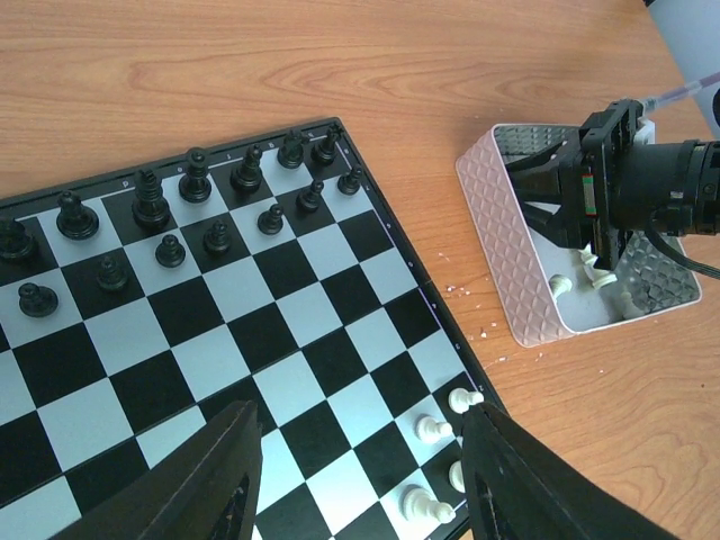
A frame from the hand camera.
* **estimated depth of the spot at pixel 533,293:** 31.5 cm
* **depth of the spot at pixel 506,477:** 6.8 cm
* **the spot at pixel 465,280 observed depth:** 34.2 cm
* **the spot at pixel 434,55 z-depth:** 41.9 cm
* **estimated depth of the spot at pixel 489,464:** 7.6 cm
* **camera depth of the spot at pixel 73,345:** 21.6 cm
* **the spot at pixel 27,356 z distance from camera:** 20.8 cm
